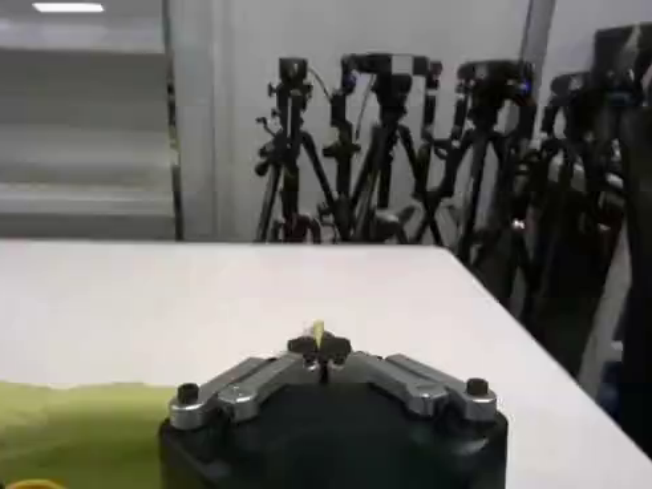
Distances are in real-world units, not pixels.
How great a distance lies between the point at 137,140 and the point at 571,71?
1.516m

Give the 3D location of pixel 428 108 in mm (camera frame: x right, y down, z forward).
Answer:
(292, -390, 1282)

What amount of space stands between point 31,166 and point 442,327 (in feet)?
4.485

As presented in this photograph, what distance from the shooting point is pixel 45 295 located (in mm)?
451

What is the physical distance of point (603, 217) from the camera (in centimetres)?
117.1

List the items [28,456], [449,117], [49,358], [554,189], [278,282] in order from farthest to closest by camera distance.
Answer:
[449,117] > [554,189] > [278,282] > [49,358] > [28,456]

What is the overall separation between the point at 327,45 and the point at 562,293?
43.24 inches

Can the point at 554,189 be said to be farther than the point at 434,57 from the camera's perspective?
No

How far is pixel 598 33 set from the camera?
157.7 centimetres

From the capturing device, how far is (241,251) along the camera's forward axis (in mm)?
594

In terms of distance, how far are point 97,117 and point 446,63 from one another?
1178mm

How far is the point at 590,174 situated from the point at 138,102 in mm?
1271

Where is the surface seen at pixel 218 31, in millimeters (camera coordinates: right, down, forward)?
(-356, -700, 1441)

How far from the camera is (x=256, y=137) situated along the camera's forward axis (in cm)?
155.3

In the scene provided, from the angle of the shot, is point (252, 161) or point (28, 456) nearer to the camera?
point (28, 456)

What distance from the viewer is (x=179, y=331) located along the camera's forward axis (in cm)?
40.2

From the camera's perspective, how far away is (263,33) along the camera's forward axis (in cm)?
147.5

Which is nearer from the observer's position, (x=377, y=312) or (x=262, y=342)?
(x=262, y=342)

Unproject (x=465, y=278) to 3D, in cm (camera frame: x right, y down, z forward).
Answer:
(17.2, 4.2, 55.0)

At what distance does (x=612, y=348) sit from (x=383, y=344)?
120.3 centimetres

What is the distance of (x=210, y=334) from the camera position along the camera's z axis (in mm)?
400

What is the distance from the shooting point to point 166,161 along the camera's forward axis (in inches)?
53.72

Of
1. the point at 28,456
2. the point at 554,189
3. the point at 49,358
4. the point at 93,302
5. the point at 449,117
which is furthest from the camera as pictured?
the point at 449,117
